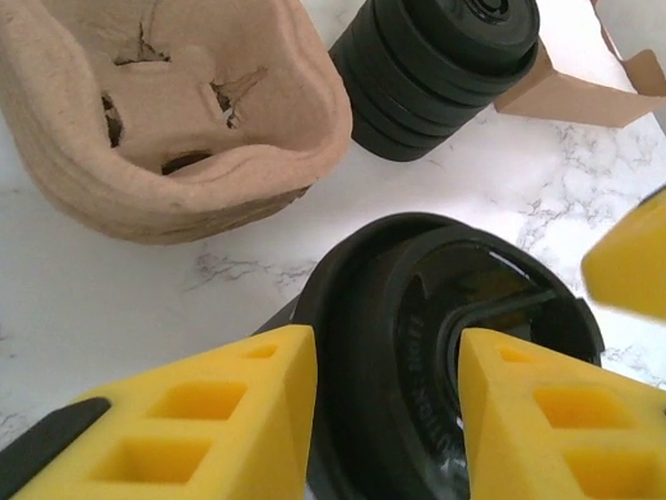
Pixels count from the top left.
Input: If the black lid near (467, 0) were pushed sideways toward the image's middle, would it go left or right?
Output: left
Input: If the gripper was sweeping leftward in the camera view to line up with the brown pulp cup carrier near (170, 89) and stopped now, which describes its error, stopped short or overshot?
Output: stopped short
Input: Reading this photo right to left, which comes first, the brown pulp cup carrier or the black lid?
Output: the black lid
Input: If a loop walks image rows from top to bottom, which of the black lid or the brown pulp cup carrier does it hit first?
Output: the black lid
